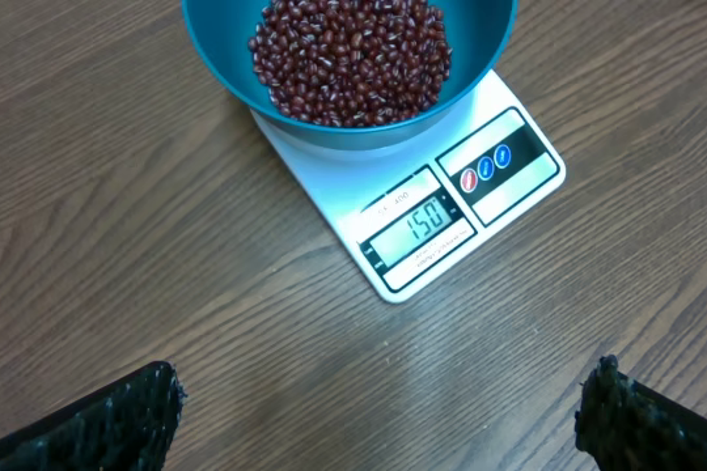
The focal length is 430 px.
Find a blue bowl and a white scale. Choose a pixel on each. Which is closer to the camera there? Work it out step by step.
Blue bowl: pixel (221, 20), depth ≈ 23.4 cm
White scale: pixel (416, 200), depth ≈ 27.3 cm
Compare the depths: 23.4 < 27.3
Closer: blue bowl
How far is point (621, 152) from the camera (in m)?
0.304
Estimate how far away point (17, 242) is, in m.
0.280
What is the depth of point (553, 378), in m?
0.272
